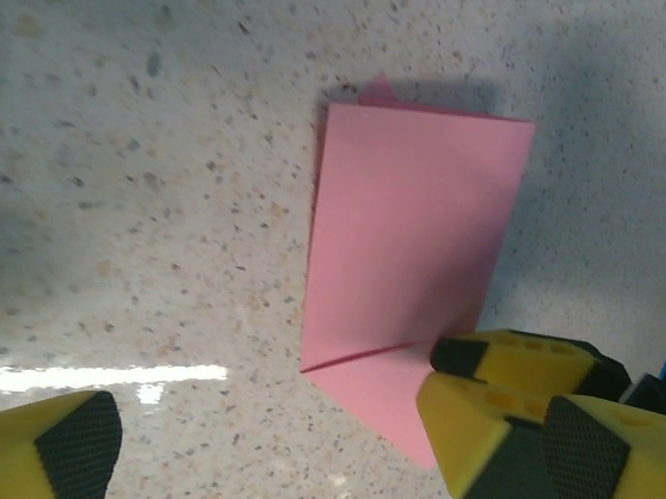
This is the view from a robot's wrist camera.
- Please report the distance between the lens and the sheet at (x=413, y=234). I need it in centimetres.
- Maybe 18.6 centimetres.
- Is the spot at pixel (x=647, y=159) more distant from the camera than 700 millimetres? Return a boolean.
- False
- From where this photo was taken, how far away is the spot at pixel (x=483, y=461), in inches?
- About 6.0 inches.
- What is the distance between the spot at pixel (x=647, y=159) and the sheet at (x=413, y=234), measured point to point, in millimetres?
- About 264 millimetres.
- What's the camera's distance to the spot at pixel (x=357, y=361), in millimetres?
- Estimated at 193 millimetres.
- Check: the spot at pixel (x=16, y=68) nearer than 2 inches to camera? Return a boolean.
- False
